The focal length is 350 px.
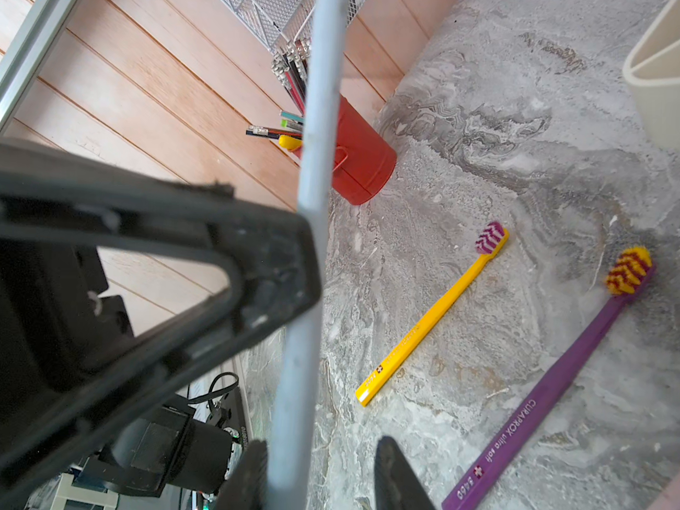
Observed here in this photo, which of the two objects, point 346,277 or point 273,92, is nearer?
point 346,277

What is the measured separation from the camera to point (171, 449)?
318mm

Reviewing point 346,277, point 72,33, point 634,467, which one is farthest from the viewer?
point 72,33

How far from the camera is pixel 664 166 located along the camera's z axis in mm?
225

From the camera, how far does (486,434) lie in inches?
8.78

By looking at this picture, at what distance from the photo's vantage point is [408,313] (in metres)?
0.32

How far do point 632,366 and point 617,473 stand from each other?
0.05m

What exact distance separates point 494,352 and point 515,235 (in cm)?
9.0

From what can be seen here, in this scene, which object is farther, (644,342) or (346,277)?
(346,277)

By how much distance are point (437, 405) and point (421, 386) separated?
0.02 meters

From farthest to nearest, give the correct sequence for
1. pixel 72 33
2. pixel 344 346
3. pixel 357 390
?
1. pixel 72 33
2. pixel 344 346
3. pixel 357 390

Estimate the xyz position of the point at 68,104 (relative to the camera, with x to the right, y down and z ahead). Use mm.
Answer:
(-399, -206, 497)

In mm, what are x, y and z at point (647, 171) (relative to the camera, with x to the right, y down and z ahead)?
(194, -49, 231)

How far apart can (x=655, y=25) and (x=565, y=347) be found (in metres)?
0.15

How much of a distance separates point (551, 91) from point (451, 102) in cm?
13.5

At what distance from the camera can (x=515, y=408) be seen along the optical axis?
0.717ft

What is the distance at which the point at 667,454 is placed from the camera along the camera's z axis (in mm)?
164

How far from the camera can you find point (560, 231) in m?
0.25

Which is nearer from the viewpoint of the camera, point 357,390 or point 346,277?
point 357,390

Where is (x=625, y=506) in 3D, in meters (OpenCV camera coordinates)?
(0.129, 0.107, 0.165)

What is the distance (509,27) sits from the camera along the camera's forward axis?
428 mm

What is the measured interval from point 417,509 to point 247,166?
60.5 cm

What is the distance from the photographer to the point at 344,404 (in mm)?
325
